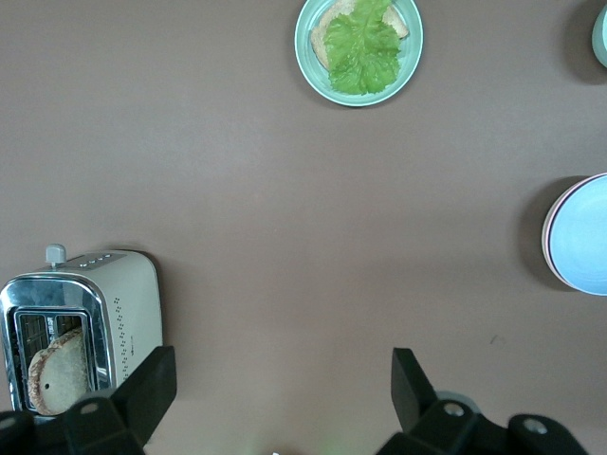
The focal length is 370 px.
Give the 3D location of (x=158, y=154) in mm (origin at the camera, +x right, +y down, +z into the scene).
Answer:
(-248, -129, 616)

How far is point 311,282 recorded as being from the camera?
0.64 meters

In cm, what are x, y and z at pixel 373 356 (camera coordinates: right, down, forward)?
(11.9, 22.4, 65.6)

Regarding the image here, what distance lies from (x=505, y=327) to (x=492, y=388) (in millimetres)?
117

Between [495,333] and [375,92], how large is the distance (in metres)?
0.46

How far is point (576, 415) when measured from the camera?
657 mm

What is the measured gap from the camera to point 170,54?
0.59m

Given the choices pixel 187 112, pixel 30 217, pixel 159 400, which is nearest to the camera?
pixel 159 400

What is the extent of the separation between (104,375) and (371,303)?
421mm

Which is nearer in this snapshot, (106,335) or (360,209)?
(106,335)

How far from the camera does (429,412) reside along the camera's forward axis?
0.11 meters

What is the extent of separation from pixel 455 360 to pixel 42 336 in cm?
66.2

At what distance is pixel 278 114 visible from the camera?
59.6 cm

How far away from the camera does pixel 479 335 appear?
0.64 metres

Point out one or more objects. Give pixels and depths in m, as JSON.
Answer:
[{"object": "blue plate", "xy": [584, 238], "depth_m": 0.583}]

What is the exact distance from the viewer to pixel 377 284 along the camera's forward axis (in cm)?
63.4

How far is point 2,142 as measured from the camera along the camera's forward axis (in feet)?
2.05

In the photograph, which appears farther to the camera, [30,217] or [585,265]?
[30,217]
